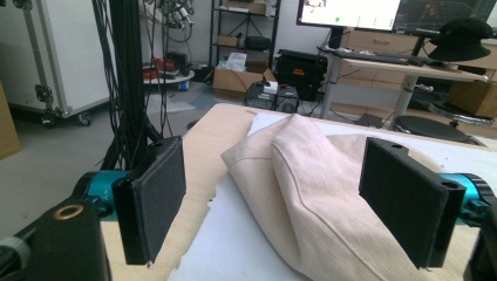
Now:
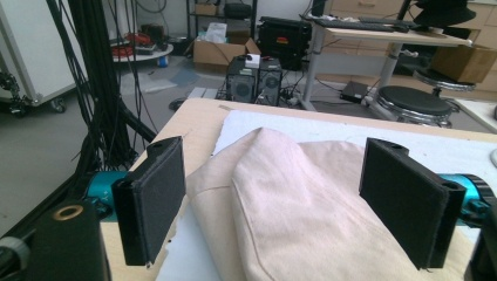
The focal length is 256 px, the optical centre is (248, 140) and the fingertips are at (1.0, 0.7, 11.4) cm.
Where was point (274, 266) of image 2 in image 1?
[315, 206]
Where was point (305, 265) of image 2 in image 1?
[342, 210]
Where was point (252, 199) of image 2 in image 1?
[293, 155]
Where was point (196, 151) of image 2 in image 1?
[227, 142]
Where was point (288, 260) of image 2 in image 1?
[327, 205]
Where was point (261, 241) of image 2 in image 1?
[303, 187]
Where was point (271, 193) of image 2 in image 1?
[308, 157]
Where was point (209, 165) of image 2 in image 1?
[247, 140]
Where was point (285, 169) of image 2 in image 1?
[318, 143]
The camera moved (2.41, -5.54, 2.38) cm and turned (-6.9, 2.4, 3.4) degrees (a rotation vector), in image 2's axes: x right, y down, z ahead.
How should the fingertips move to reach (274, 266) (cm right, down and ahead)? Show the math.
Same point in image 1: (315, 206)
Lens distortion: small
Corrected for the turn = (315, 206) rotated by (6.9, -2.4, -3.4) degrees = (305, 170)
Parallax in y = 170 - 266 = -96 px
Pixels from centre = 170 - 140 = 30 px
Depth = (focal length × move down - pixels from centre × move ahead) / parallax = (256 × (-5.54) - 30 × 2.38) / (-96) = (-1418.24 - 71.4) / (-96) = -1489.64 / (-96) = 15.5 cm
Right of the camera = (x - centre x) × depth / focal length = (274 - 248) × 15.5 / 256 = 1.6 cm
Down from the camera = (y - centre y) × depth / focal length = (266 - 140) × 15.5 / 256 = 7.6 cm
Offset = (right, down, depth) - fingertips = (1.6, 7.6, 15.5) - (1.0, 0.7, 11.4) = (0.6, 6.9, 4.1) cm
Between the fingers? no
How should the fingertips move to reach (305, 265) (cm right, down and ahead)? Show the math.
Same point in image 1: (342, 210)
Lens distortion: small
Corrected for the turn = (342, 210) rotated by (6.9, -2.4, -3.4) degrees = (331, 172)
Parallax in y = 172 - 265 = -93 px
Pixels from centre = 172 - 140 = 32 px
Depth = (focal length × move down - pixels from centre × move ahead) / parallax = (256 × (-5.54) - 32 × 2.38) / (-93) = (-1418.24 - 76.16) / (-93) = -1494.4 / (-93) = 16.1 cm
Right of the camera = (x - centre x) × depth / focal length = (305 - 248) × 16.1 / 256 = 3.6 cm
Down from the camera = (y - centre y) × depth / focal length = (265 - 140) × 16.1 / 256 = 7.9 cm
Offset = (right, down, depth) - fingertips = (3.6, 7.9, 16.1) - (1.0, 0.7, 11.4) = (2.6, 7.2, 4.7) cm
Between the fingers? no
